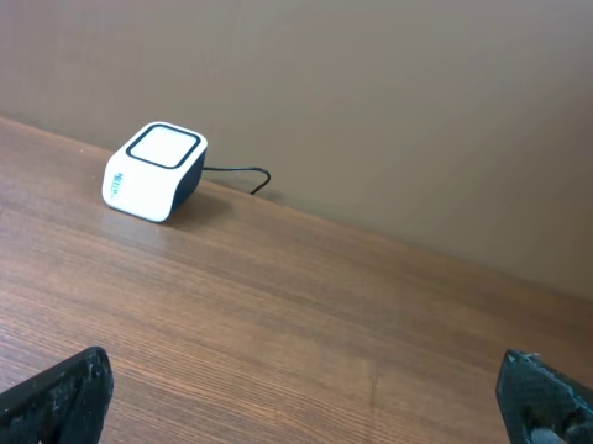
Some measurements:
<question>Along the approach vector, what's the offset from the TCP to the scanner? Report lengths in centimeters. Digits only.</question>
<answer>38.3</answer>
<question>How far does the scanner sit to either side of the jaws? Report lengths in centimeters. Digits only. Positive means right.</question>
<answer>-17.9</answer>
